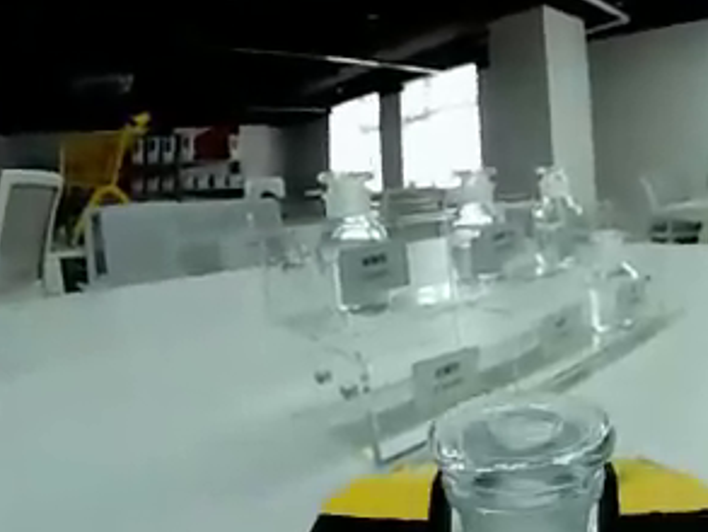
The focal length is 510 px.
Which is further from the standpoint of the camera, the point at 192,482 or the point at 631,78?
the point at 631,78

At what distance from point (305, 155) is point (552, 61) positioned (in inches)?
138.44

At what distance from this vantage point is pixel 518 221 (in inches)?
15.41

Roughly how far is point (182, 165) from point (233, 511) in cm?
660.1

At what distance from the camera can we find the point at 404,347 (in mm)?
295

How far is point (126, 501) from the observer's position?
0.769 ft

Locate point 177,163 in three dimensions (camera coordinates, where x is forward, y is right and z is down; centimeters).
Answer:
(627.3, -234.6, -122.2)

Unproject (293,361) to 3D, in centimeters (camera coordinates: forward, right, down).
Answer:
(46.1, -5.8, 8.6)

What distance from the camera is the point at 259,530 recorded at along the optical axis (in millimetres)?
211

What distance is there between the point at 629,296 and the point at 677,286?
0.776ft

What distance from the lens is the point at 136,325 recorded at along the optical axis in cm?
64.7

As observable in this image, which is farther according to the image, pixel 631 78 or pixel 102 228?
pixel 631 78

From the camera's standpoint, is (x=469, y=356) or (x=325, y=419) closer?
(x=469, y=356)

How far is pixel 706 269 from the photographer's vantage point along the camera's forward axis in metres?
0.62

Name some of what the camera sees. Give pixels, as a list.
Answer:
- white table [71,477]
- transparent reagent rack [455,354]

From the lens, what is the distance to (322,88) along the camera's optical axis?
6275mm

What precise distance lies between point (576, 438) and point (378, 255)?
9.20 inches

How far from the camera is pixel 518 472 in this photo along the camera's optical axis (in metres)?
0.09
